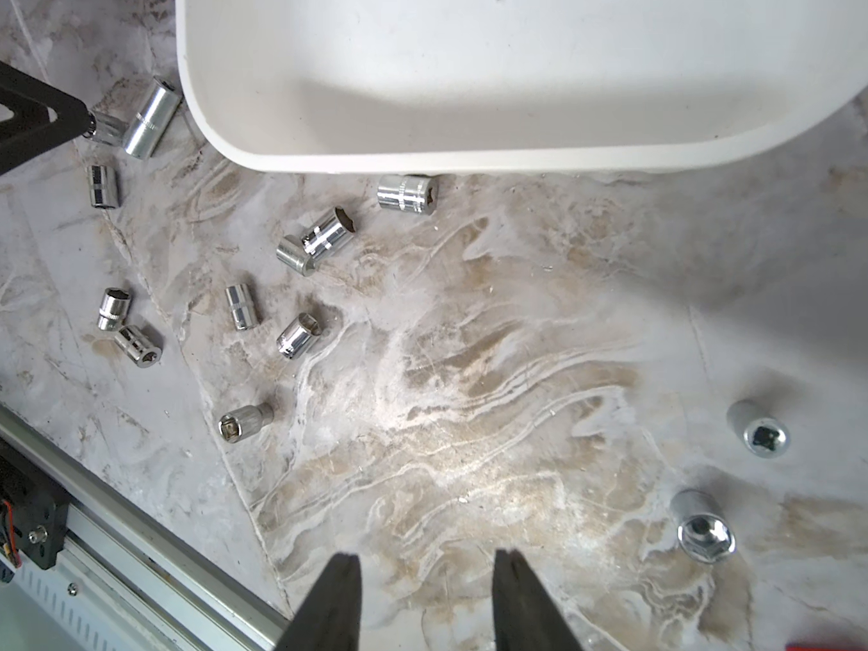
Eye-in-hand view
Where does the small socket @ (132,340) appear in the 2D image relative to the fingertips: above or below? The small socket @ (132,340) appears above the fingertips in the 2D image.
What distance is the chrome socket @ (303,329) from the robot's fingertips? That's about 6.4 in.
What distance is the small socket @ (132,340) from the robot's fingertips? That's about 11.0 in.
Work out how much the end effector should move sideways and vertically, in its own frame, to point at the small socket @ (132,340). You'd move 7.9 in left and 1.8 in down.
